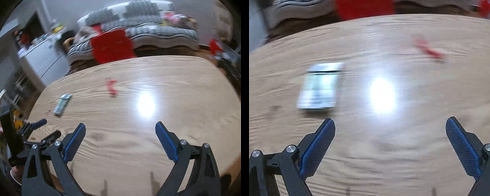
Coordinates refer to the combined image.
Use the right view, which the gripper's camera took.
Q1. what is distance of the point at (x=433, y=71) to the camera
a. 0.248 m
b. 0.544 m
A1. a. 0.248 m

Q2. Which of the wooden table at (x=388, y=149) or the silver-green wrapper at (x=320, y=88) is the shorter distance from the camera?
a. the silver-green wrapper
b. the wooden table
A2. b. the wooden table

Q3. Please tell me whether the bright lamp glare at (x=382, y=95) or the small red wrapper at (x=430, y=50) is farther from the camera.
a. the bright lamp glare
b. the small red wrapper
A3. b. the small red wrapper

Q4. depth of the point at (x=436, y=128)
a. 0.186 m
b. 0.699 m
c. 0.361 m
A4. a. 0.186 m

Q5. Compute the depth of the point at (x=477, y=161) in camera coordinates.
a. 0.055 m
b. 0.035 m
A5. a. 0.055 m

Q6. Estimate the true distance between the silver-green wrapper at (x=320, y=88) and the bright lamp glare at (x=382, y=95).
a. 0.113 m
b. 0.248 m
A6. a. 0.113 m

Q7. i need the depth for the point at (x=401, y=85)
a. 0.236 m
b. 0.108 m
A7. a. 0.236 m

Q8. What's the depth to the point at (x=272, y=47)?
a. 0.361 m
b. 0.196 m
A8. a. 0.361 m

